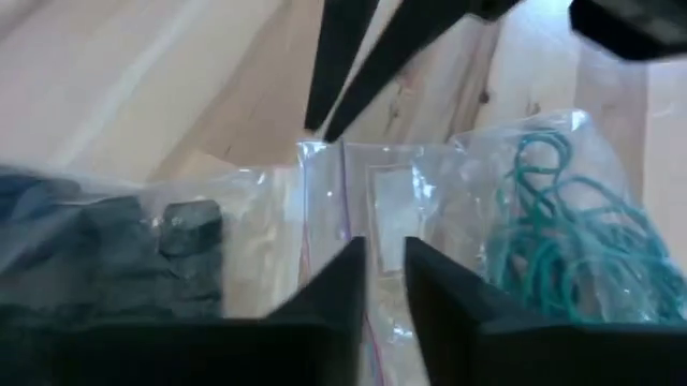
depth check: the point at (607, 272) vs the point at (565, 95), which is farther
The point at (565, 95).

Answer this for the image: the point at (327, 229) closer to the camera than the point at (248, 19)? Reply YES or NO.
YES.

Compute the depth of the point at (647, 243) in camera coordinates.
167 millimeters.

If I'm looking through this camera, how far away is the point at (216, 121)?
172 millimeters.

